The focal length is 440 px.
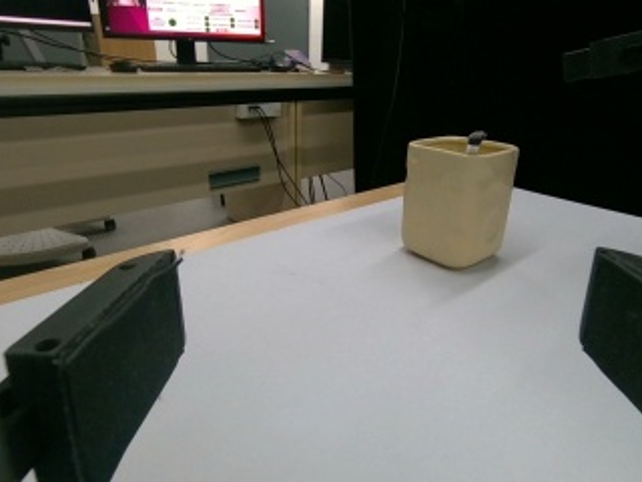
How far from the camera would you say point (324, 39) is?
2322 millimetres

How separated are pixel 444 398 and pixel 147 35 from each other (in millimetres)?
1737

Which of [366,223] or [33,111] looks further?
[33,111]

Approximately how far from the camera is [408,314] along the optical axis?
33.5 cm

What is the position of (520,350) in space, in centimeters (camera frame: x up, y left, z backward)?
(-7.5, -13.7, -29.3)

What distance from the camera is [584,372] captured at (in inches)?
10.65

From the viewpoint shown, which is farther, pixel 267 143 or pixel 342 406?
pixel 267 143

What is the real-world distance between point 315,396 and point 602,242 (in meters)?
0.396

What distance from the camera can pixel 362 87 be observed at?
1.473 meters

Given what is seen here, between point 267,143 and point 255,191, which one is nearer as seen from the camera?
point 267,143

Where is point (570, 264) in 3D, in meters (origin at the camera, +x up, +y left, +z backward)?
(-0.023, -0.245, -0.418)

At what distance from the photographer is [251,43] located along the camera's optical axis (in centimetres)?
177.7

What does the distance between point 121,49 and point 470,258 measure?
6.187 ft

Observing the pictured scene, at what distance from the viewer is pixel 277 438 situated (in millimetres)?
223

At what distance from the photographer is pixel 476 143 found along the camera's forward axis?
0.410m

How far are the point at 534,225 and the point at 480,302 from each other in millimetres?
219

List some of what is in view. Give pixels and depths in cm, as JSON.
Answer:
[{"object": "cup", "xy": [458, 199], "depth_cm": 37.3}]

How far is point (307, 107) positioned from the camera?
1679mm
